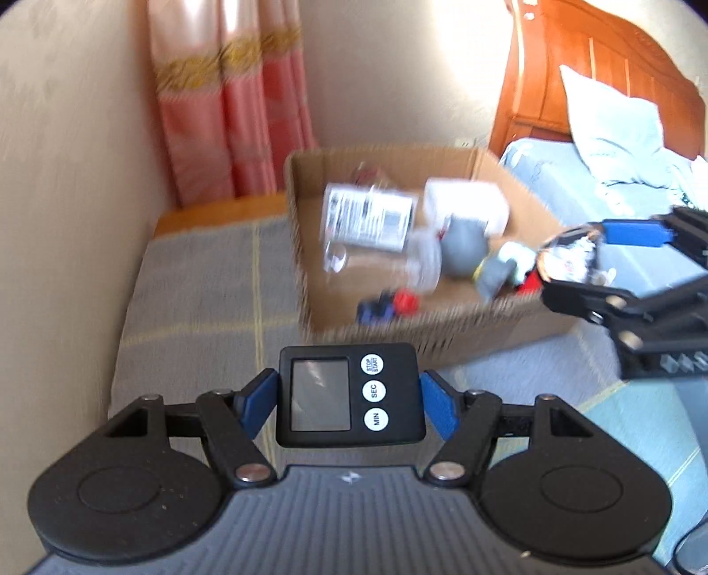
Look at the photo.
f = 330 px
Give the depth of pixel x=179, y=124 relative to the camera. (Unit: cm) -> 38.2 cm.
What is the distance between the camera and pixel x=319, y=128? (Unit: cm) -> 96.8 cm.
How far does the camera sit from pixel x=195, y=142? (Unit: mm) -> 408 mm.
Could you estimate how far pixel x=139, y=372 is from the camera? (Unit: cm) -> 23.7 cm.
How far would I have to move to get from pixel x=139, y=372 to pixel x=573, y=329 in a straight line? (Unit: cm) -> 41.1 cm.
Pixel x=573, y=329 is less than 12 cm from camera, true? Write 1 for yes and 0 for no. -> 0
